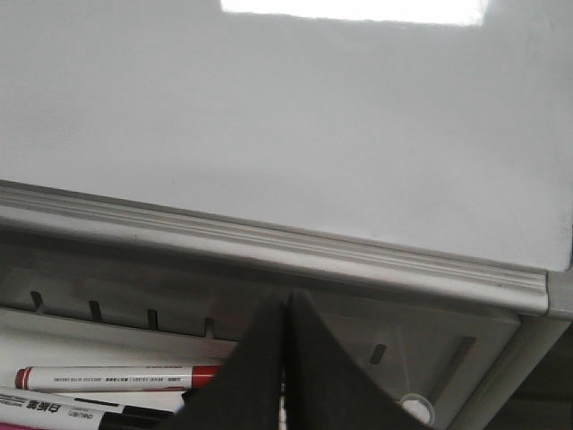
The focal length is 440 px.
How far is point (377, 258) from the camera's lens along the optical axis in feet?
0.647

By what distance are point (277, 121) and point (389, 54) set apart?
2.49 inches

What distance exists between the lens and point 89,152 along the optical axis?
0.200m

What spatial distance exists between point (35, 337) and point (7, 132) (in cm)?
17.8

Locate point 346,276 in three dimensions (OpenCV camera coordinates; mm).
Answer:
(25, 32, 196)

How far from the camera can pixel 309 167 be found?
20.3 cm

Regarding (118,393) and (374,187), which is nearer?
(374,187)

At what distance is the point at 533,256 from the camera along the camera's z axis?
0.200 meters

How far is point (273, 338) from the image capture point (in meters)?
0.085

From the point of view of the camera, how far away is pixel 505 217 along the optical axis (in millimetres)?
202

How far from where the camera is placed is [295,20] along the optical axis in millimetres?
211

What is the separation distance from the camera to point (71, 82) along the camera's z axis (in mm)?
202

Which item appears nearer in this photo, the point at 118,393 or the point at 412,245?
the point at 412,245

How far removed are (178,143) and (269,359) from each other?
0.476 feet

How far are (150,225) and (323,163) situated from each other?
84mm

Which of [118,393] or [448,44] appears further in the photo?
[118,393]

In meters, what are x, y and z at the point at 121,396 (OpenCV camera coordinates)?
(-0.115, 0.130, 0.301)

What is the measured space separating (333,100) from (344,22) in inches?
1.52

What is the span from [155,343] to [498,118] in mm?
263

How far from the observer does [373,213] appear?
20.1cm

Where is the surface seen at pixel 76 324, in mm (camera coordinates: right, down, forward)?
(-152, 85, 315)
